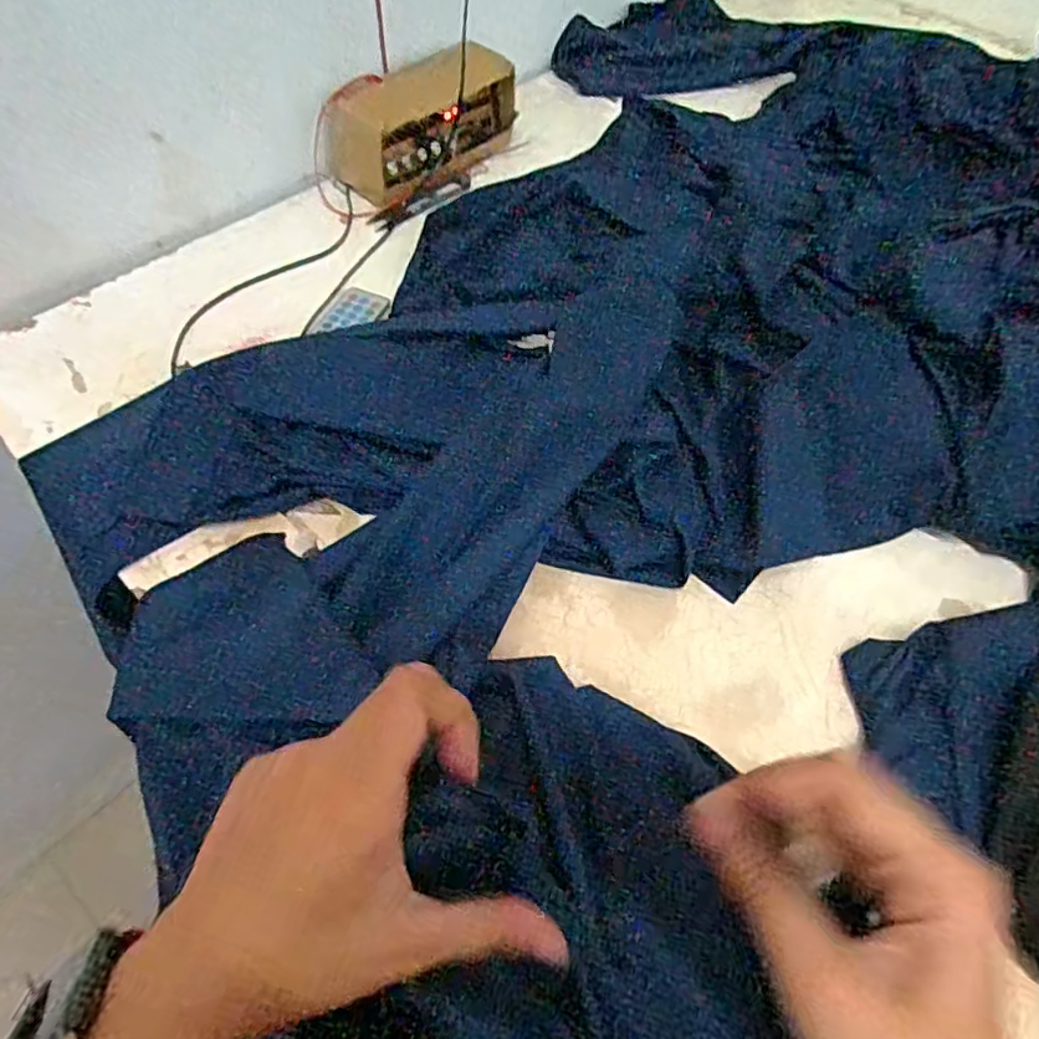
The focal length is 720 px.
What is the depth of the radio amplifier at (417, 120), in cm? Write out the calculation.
Opposite edges: (322, 166), (514, 88)
True size ≈ 20.0 cm
Size in pixels = √((514 − 322)² + (166 − 88)²) = 207 px
Depth = focal length × true size ÷ size in pixels = 720 × 20.0 ÷ 207 = 69.6 cm
